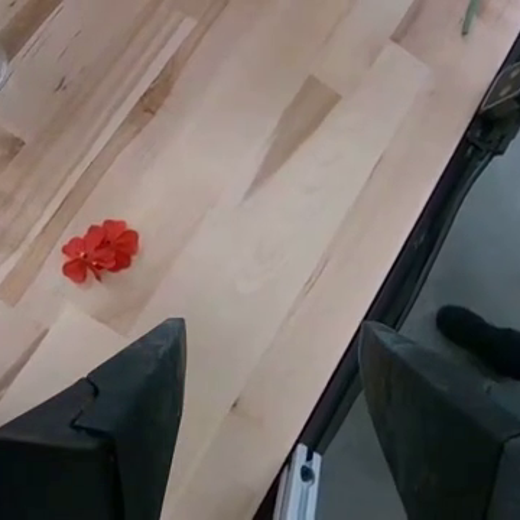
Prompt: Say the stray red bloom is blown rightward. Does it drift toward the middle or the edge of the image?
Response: The middle

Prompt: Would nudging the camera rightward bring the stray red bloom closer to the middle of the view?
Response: No

